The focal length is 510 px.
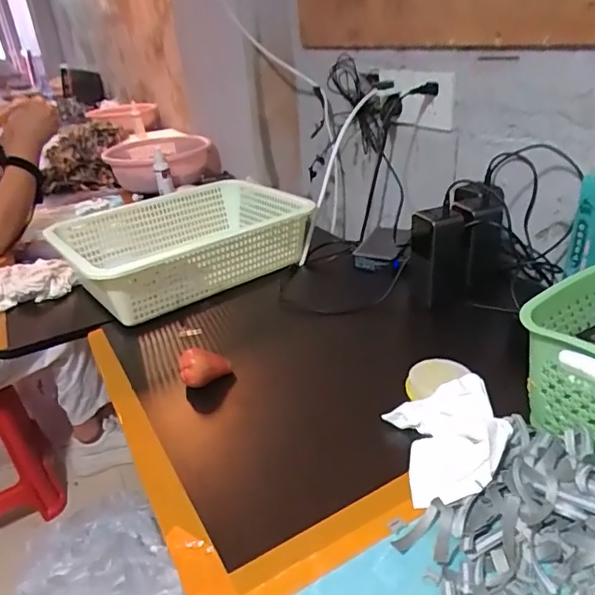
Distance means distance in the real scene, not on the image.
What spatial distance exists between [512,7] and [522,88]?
0.092 metres

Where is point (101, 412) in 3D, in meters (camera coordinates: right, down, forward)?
(-0.526, 0.310, 1.381)

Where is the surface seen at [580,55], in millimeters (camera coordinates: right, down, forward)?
(309, -264, 562)

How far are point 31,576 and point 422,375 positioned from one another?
0.963 meters

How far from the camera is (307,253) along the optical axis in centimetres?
88.1

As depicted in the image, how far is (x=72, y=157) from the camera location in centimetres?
129.0

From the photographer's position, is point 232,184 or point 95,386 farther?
point 95,386

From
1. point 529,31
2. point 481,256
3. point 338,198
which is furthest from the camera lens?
point 338,198

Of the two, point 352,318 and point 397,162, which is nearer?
point 352,318

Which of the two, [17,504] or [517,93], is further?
[17,504]

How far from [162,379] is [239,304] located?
0.189m

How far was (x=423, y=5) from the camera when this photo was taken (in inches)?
27.91

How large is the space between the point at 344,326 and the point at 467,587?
1.319 feet

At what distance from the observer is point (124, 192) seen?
4.139 feet

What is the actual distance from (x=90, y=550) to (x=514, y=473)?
960 millimetres

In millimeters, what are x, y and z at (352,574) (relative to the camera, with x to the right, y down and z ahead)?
(41, 209, 387)

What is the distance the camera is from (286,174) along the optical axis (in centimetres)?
122.0

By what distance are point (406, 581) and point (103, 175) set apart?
120.9 cm

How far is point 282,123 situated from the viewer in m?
1.104

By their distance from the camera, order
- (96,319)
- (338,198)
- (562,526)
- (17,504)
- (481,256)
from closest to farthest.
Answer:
(562,526) → (481,256) → (96,319) → (338,198) → (17,504)

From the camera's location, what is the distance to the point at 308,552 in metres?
0.410

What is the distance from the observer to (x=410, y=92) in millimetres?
756

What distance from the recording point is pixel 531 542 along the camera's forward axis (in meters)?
0.389
